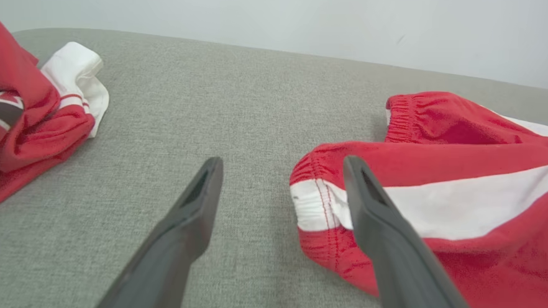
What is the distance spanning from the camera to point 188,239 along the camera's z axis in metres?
0.077

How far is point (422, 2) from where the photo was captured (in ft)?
1.716

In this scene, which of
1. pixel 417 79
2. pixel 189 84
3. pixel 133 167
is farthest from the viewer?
pixel 417 79

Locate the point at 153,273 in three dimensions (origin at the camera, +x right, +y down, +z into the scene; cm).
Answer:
(-2.6, 2.5, 6.6)

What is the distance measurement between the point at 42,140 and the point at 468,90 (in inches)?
16.93

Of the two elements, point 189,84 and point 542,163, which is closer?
point 542,163

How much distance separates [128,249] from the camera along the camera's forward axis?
153 mm

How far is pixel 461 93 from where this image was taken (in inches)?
13.94

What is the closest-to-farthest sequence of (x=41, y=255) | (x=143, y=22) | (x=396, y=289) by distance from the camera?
(x=396, y=289)
(x=41, y=255)
(x=143, y=22)

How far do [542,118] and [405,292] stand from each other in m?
0.383

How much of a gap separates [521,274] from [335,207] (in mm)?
123

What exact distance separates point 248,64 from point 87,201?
0.212 m

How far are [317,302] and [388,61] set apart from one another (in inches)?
21.44

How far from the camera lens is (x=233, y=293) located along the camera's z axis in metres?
0.146

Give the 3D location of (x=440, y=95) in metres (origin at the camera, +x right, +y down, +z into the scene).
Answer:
(0.127, -0.044, 0.228)

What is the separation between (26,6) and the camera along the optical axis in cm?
47.4

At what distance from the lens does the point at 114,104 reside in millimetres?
231

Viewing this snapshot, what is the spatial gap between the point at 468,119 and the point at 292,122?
128 mm

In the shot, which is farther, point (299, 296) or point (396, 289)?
point (299, 296)

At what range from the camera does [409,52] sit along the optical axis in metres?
0.578

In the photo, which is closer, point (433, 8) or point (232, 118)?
point (232, 118)

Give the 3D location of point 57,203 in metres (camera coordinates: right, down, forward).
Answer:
(-0.118, 0.027, 0.164)

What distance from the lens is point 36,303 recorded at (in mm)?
131
